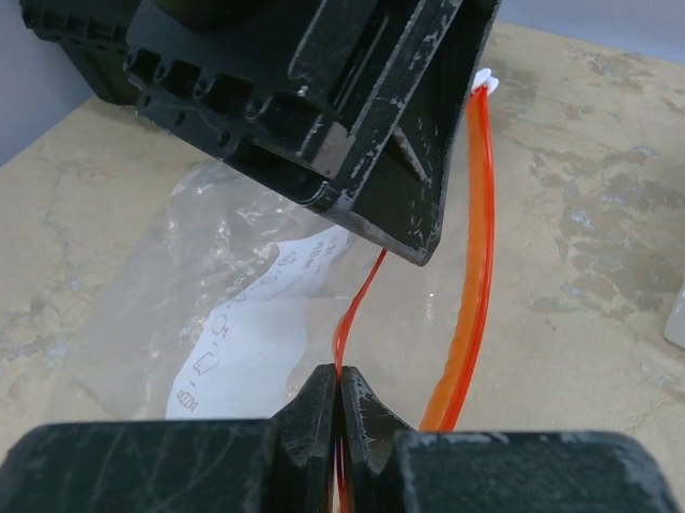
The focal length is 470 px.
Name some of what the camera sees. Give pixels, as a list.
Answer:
- zipper (470, 289)

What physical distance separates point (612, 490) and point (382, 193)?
0.103 metres

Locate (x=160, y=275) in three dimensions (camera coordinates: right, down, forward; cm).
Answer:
(-15.4, 1.6, 39.1)

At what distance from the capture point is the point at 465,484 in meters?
0.031

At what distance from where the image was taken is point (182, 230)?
0.413m

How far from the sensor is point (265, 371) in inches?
13.16

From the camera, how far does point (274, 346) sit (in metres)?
0.345

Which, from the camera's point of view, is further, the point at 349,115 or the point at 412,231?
the point at 412,231

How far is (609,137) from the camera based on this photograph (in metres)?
0.424

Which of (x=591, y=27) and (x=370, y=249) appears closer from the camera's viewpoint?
(x=370, y=249)

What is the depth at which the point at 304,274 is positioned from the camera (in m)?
0.376

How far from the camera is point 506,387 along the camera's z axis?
31.0 cm

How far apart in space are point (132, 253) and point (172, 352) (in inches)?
4.28

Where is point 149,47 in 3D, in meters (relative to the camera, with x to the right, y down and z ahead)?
(-0.048, -0.052, 0.114)

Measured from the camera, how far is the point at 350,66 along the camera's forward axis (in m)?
0.094

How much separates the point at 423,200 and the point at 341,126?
0.194 ft

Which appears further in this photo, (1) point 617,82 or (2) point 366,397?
(1) point 617,82

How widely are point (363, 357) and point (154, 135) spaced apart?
33.3 cm
